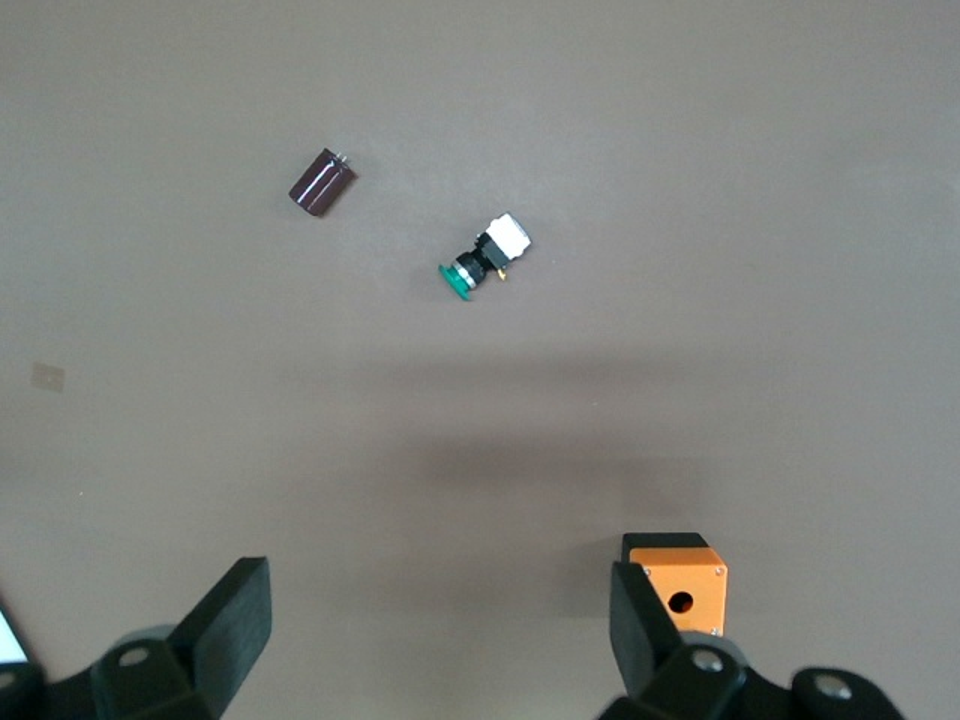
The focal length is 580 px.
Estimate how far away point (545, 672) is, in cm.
58.6
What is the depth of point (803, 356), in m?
0.53
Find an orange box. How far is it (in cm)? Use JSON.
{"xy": [678, 587], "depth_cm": 50.0}
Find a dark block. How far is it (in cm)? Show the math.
Position in the image: (321, 180)
Opposite edges: (301, 208), (344, 158)
Span in the image = sqrt((344 - 301)^2 + (208 - 158)^2) = 66 px
Real span: about 5.5 cm
Depth = focal length * real span / span in the image = 580 * 5.5 / 66 = 48.3 cm
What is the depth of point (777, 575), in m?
0.57
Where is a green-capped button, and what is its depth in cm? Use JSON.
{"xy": [483, 258], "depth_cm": 49.3}
